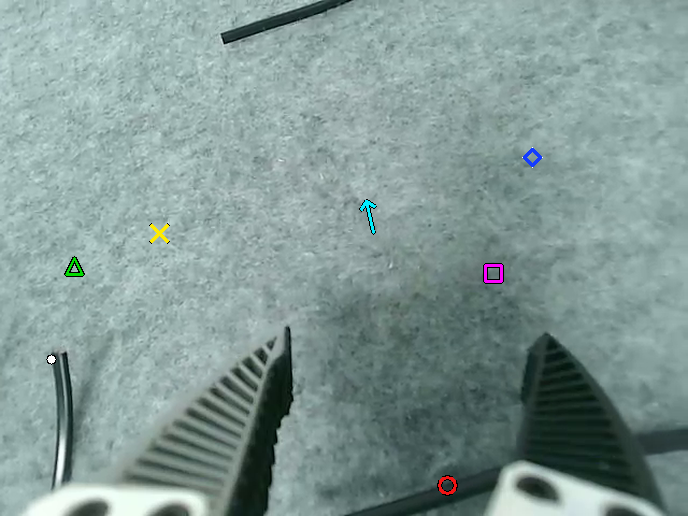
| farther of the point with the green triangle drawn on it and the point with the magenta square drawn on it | the point with the green triangle drawn on it |
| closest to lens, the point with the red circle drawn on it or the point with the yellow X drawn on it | the point with the red circle drawn on it |
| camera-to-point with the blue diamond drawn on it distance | 0.149 meters |
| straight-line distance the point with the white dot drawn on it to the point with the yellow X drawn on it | 0.056 meters |
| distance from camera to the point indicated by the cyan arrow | 0.156 meters |
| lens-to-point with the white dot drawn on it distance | 0.168 meters |
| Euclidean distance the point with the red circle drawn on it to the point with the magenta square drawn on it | 0.061 meters |
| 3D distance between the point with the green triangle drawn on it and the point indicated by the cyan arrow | 0.108 meters |
